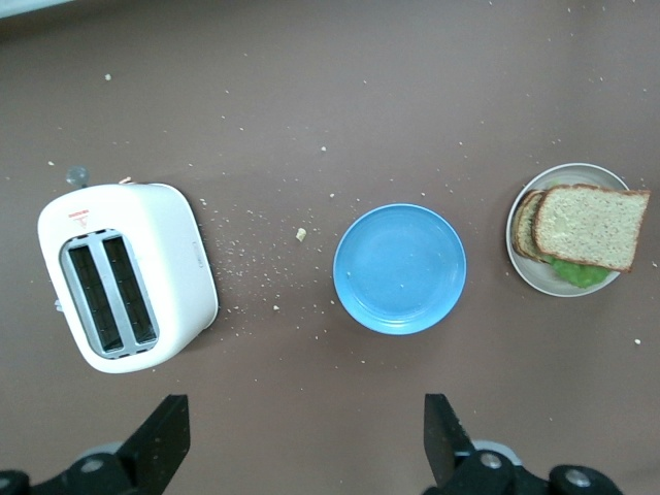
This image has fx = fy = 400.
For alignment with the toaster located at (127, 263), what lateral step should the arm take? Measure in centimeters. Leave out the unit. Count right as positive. -23
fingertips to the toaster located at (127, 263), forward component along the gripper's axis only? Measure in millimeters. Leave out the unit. 304
